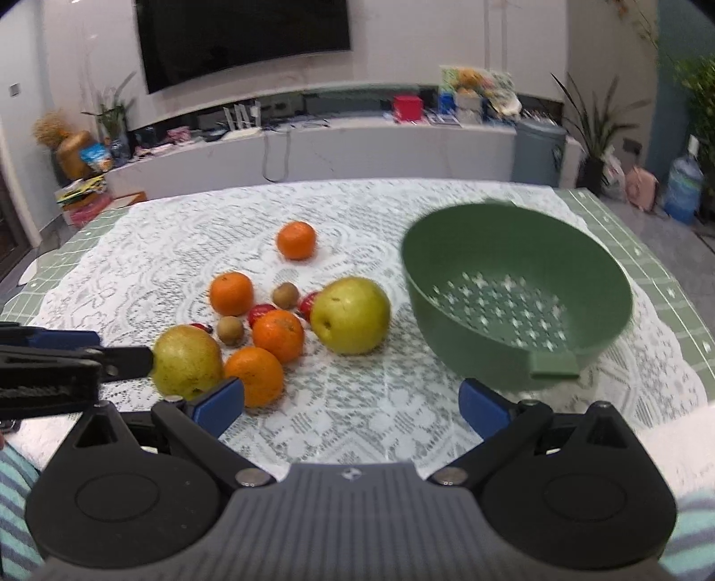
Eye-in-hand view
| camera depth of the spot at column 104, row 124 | 150 centimeters. |
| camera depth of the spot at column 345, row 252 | 40 centimeters. |
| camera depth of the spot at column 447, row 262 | 32 centimeters. |
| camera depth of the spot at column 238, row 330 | 29 centimeters. |
